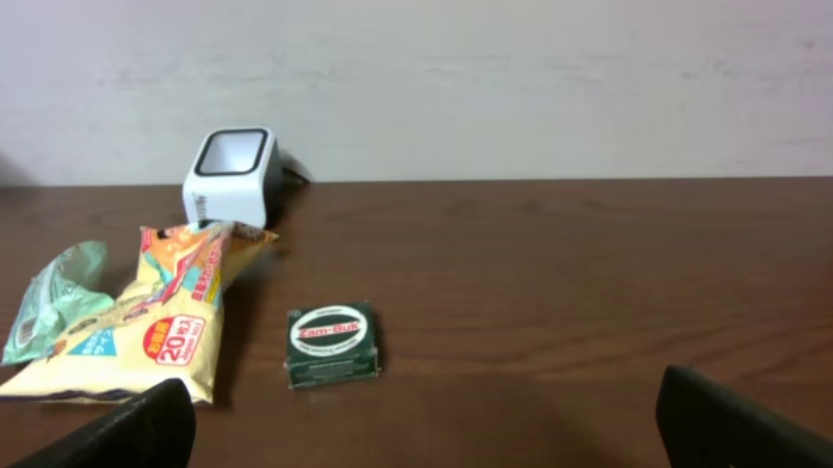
Determine how far the end effector tips are from the small teal packet at (61, 300). Use a full sentence.

The gap between the jaw tips and the small teal packet at (61, 300) is about 369 mm.

Work out how far left or right the round label at (328, 331) is from the claw. Use a full sentence.

The off-center distance of the round label at (328, 331) from the gripper centerline is 64 mm to the left.

Determine if the end effector, advanced 130 mm along its pointing direction, would still be short of the round label at (328, 331). (yes/no)

Yes.

